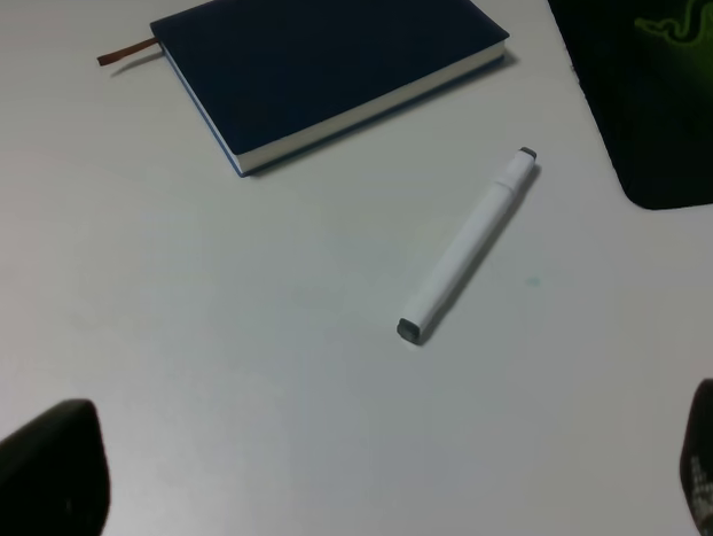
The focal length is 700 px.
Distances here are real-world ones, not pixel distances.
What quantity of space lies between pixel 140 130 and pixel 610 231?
1.042 feet

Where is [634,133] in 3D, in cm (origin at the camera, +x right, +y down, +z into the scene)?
(18.4, -8.9, 46.5)

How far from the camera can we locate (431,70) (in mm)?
482

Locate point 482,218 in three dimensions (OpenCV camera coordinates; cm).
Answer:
(7.7, -3.0, 43.0)

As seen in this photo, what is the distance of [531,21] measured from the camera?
52.9 centimetres

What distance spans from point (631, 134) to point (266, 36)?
0.263 meters

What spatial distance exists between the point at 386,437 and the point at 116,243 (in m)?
0.207

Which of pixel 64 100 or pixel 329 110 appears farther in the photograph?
pixel 64 100

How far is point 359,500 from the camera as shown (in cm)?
34.9

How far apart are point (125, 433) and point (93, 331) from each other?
6.7 centimetres

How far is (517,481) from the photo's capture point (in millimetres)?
351

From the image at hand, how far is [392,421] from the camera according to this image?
1.211 feet

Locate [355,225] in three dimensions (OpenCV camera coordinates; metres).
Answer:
(0.000, -0.027, 0.436)

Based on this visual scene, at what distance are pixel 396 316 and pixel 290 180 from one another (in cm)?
12.1

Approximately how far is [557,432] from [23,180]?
0.368m

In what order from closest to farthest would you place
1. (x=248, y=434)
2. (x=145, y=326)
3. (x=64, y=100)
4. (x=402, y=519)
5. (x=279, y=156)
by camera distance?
(x=402, y=519) < (x=248, y=434) < (x=145, y=326) < (x=279, y=156) < (x=64, y=100)

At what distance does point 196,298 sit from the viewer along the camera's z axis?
413 mm

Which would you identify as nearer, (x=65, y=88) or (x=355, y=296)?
(x=355, y=296)

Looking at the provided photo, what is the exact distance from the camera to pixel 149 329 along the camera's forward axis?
40.3 centimetres

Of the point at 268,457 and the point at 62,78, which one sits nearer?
the point at 268,457

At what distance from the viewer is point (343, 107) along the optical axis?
0.465m

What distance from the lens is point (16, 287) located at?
0.421 m

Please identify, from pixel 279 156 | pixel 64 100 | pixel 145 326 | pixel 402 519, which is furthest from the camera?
pixel 64 100
